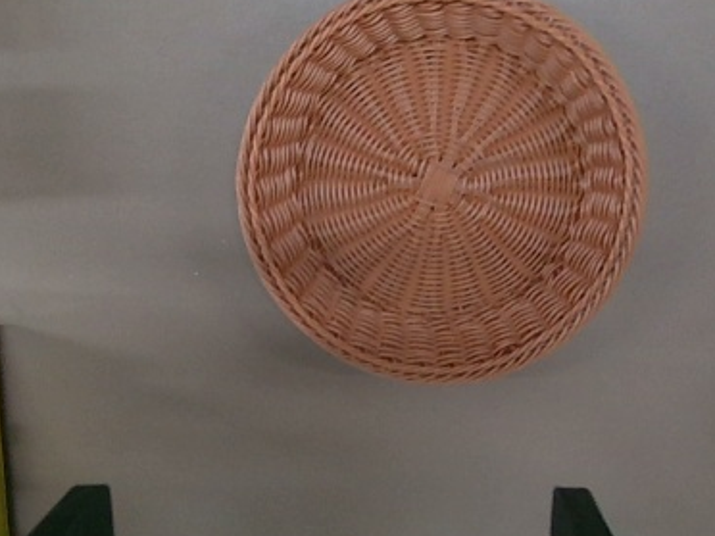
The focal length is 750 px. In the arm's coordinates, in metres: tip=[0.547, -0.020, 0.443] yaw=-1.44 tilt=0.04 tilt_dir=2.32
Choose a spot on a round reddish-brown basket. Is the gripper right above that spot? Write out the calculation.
Round reddish-brown basket: at (441, 158)
Spot straight below the gripper: (394, 222)
Offset right in the image ≈ 0.037 m
Offset up in the image ≈ 0.050 m
Image right, in the arm's axes = (cos(yaw), sin(yaw)) = (cos(-1.44), sin(-1.44)) = (0.130, -0.991)
Image up, in the arm's axes = (-sin(yaw), cos(yaw)) = (0.991, 0.130)
Move = offset right × image right + offset up × image up = 0.037 × (0.130, -0.991) + 0.050 × (0.991, 0.130) = (0.054, -0.030) m
Goal = tip + move = (0.547, -0.020) + (0.054, -0.030) = (0.601, -0.050) m
Distance to move = √(0.054² + (-0.030)²) = 0.062 m
Lined up (within 0.02 m)? 0.062 ≥ 0.02, so no
